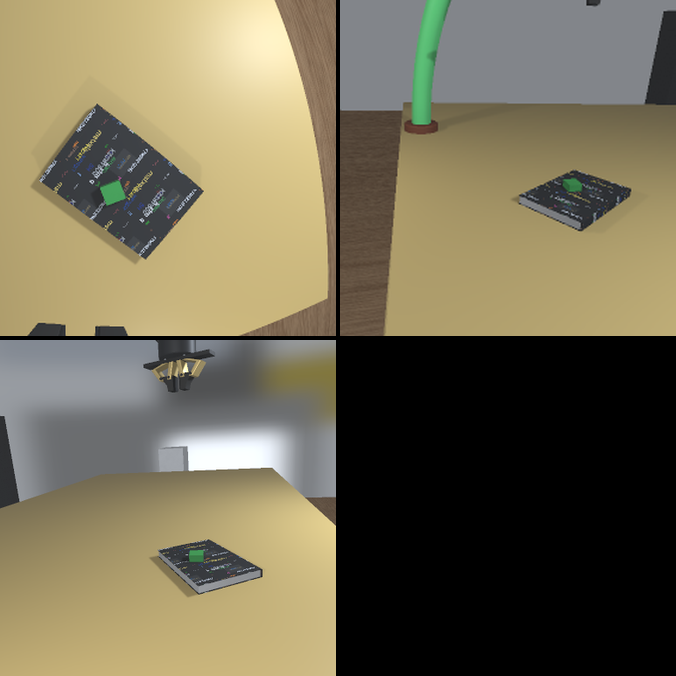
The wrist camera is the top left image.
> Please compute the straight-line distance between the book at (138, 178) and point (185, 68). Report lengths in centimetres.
I get 15.6 cm.
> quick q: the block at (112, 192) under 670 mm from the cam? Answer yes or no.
yes
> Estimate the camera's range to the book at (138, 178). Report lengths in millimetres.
Approximately 389 mm.
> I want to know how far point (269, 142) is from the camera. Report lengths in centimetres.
Around 43.3 cm.
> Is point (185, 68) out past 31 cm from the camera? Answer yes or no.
yes
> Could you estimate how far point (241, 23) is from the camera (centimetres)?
About 40.9 cm.
